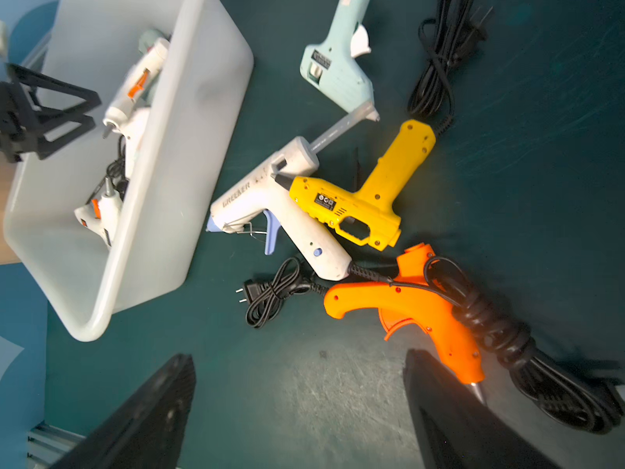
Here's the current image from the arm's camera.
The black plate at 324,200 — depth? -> About 9.8 in.
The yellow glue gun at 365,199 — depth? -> About 9.7 in.
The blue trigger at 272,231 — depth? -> About 11.7 in.
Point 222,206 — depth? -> About 11.8 in.
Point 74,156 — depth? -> About 15.7 in.
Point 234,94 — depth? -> About 12.8 in.
